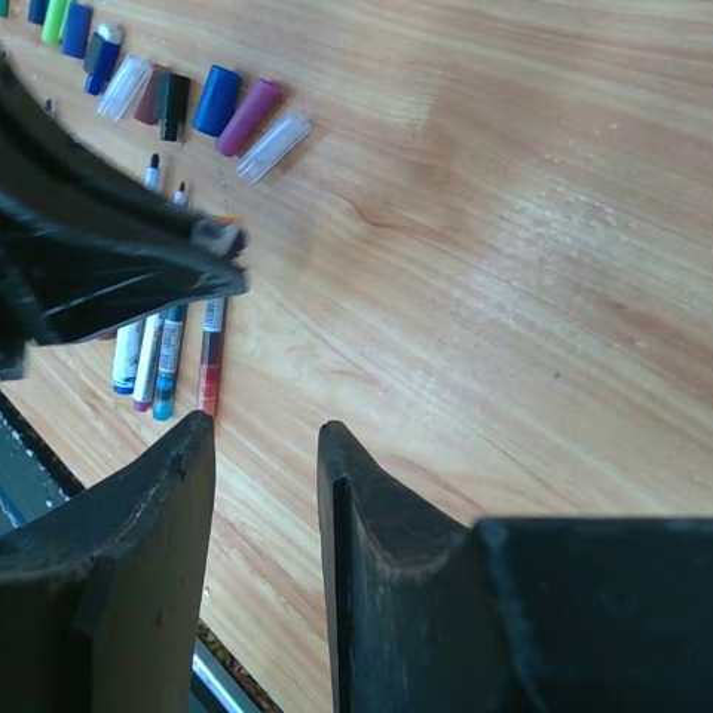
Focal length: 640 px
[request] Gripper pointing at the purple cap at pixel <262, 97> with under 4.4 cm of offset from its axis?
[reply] yes
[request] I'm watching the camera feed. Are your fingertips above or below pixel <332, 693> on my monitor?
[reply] above
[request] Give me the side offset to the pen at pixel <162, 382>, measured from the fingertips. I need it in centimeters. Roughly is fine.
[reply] 7 cm left
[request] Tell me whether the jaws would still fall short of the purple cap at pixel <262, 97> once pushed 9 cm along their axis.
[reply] yes
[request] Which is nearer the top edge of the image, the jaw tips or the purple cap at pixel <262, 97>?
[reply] the purple cap at pixel <262, 97>
